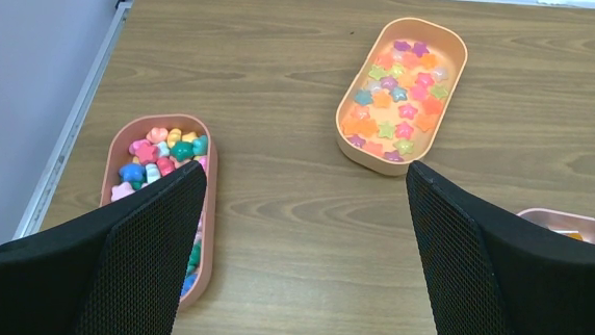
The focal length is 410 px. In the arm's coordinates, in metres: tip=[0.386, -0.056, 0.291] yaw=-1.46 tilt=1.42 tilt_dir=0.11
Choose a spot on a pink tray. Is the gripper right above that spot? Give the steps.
Pink tray: pixel (372, 151)
Where the gripper would land: (313, 288)
Offset right in the picture ~ 0.064 m
Offset up in the picture ~ 0.137 m
Picture right, in the arm's axes = (cos(yaw), sin(yaw)) = (cos(-1.46), sin(-1.46)) = (0.111, -0.994)
Picture up, in the arm's axes = (-sin(yaw), cos(yaw)) = (0.994, 0.111)
Move = offset right * picture right + offset up * picture up = 0.064 * (0.111, -0.994) + 0.137 * (0.994, 0.111) = (0.143, -0.048) m
Goal = tip + move = (0.386, -0.056) + (0.143, -0.048) = (0.529, -0.104) m
Distance to move = sqrt(0.143**2 + (-0.048)**2) = 0.151 m
Lined up (within 0.02 m)? 0.151 >= 0.02, so no
